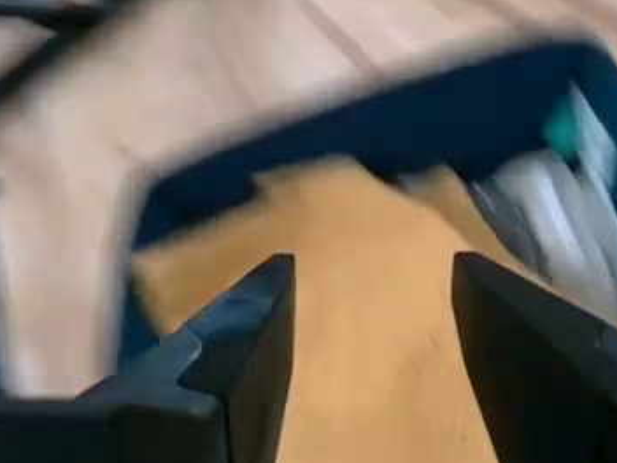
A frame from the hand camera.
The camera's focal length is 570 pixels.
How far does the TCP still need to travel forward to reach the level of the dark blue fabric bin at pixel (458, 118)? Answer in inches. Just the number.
8.9
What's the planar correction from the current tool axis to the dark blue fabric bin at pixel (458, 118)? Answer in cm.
right 6.5, then down 2.2
